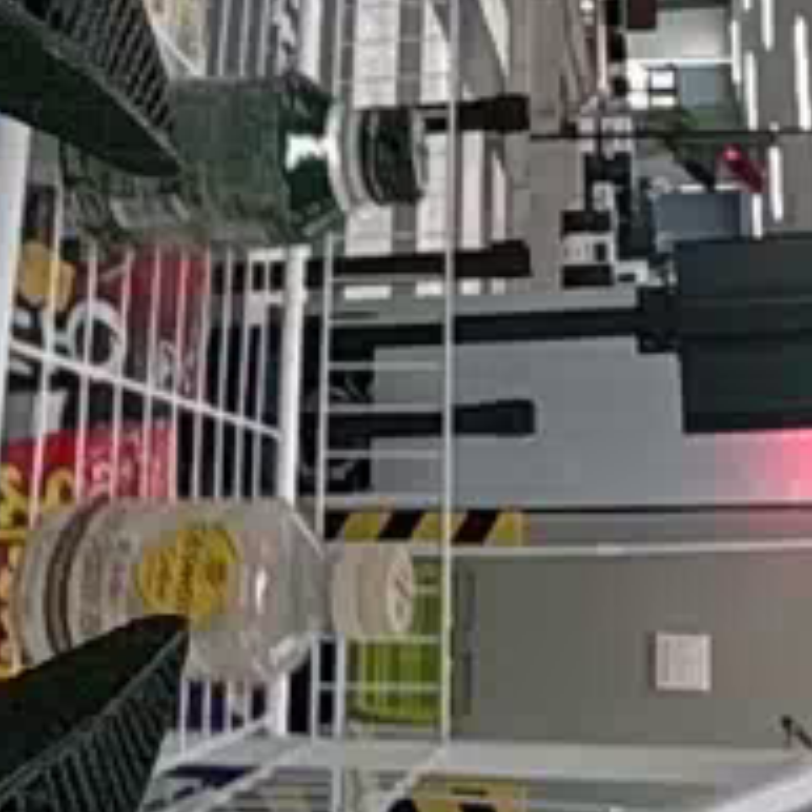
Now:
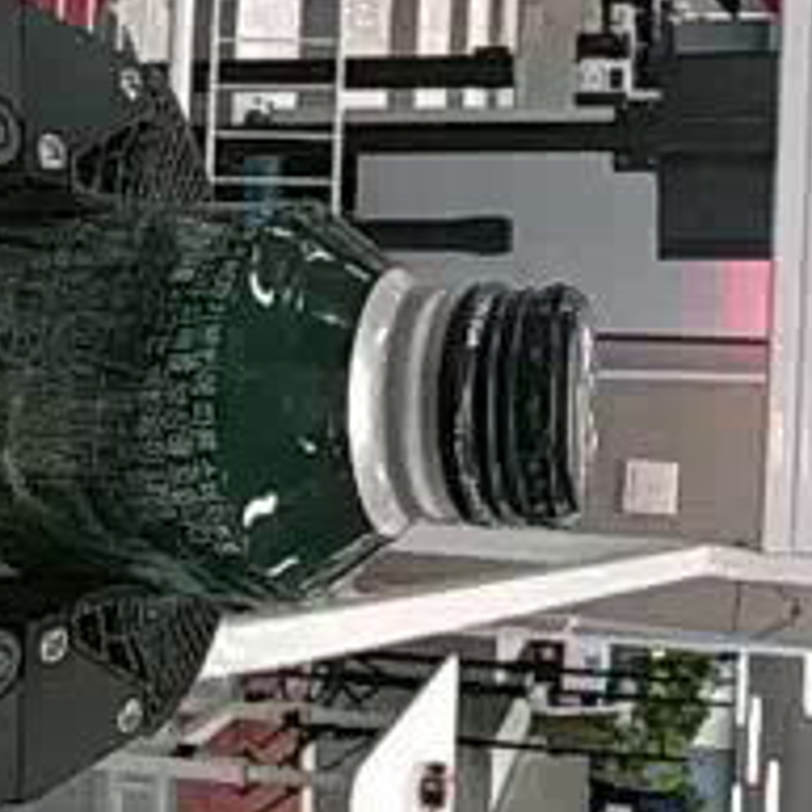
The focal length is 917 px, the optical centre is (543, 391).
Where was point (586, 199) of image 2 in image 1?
[611, 381]
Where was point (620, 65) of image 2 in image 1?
[604, 238]
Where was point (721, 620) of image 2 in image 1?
hidden
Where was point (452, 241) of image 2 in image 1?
[474, 426]
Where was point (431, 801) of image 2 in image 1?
out of view
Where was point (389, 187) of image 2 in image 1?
[405, 371]
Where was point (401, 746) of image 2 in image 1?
out of view
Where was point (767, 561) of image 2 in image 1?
out of view
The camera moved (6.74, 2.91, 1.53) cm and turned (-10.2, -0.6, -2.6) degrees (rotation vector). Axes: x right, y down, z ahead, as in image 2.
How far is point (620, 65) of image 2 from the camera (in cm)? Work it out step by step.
Match in image 1: (604, 238)
Lens distortion: small
Without the rotation = (604, 238) rotated by (10.2, 0.6, 2.6) degrees = (628, 66)
Parallax in x = 628 - 620 = 8 px, too small to triangulate
Estimated depth ≈ 849.6 cm
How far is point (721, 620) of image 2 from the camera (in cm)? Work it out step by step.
Match in image 1: hidden, so can't triangulate
Estimated depth ≈ 210.4 cm
